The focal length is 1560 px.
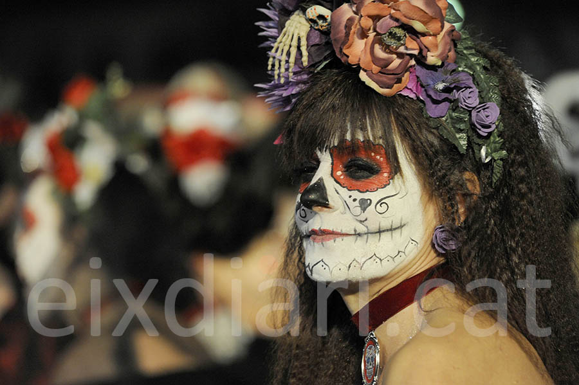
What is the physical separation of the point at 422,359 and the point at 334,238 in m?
0.60

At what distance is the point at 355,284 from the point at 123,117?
5660mm

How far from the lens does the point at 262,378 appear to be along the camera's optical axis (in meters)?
8.85

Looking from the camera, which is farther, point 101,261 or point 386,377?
point 101,261

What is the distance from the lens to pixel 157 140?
31.0 feet

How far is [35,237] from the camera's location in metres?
9.99

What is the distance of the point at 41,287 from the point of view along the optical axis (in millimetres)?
9867

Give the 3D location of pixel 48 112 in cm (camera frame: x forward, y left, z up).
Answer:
(1015, 157, 52)

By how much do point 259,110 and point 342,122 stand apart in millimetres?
5018

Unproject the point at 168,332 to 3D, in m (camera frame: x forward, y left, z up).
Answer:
(9.16, 0.71, -0.82)

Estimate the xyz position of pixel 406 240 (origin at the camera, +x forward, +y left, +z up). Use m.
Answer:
(3.97, -0.30, -0.12)

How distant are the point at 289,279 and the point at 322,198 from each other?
3.85 feet

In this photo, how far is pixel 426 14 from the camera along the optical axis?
388 centimetres

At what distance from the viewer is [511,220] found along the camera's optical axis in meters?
4.11

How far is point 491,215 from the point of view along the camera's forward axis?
13.4 feet

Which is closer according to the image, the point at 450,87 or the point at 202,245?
the point at 450,87

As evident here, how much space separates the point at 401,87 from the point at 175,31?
217 inches

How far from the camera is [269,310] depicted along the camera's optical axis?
7969mm

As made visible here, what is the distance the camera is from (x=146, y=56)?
31.3ft

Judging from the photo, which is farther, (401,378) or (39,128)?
(39,128)

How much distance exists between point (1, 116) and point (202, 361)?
2451 mm
